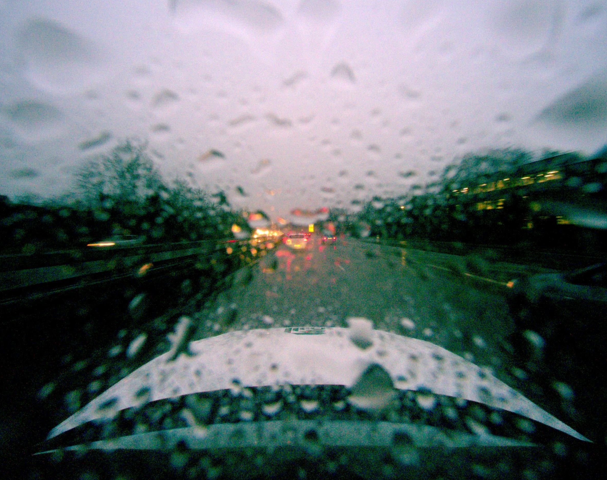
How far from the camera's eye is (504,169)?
25574 mm

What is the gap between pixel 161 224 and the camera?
4406cm

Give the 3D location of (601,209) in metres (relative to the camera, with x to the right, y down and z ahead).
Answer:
(23.62, -2.37, 20.02)

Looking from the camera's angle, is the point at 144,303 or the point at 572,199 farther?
the point at 572,199

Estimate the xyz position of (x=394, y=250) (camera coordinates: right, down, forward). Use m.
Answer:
(9.15, 1.02, 25.40)

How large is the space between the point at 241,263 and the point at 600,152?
4791cm

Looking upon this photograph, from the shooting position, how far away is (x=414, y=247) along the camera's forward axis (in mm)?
21693

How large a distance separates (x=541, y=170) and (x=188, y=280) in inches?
1261

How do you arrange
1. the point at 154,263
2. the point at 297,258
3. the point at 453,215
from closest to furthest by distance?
the point at 154,263
the point at 297,258
the point at 453,215

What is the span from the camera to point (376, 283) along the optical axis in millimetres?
7382

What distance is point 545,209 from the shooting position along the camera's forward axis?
77.5 feet

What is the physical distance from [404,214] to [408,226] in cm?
119

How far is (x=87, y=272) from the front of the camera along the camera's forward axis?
4.67 meters

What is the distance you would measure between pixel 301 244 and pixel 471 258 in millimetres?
10776

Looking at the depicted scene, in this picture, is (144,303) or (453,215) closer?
(144,303)

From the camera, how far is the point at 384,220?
25776 millimetres

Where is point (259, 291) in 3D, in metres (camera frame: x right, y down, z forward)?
(-1.18, 1.35, 6.67)

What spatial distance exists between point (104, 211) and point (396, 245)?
38279mm

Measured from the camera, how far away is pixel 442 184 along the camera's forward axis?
32980mm

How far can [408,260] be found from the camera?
25.0 m

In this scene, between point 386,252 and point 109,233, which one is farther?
point 109,233

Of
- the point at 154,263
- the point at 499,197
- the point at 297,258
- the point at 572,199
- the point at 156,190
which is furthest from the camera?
the point at 156,190

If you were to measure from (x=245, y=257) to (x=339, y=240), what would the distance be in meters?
17.6
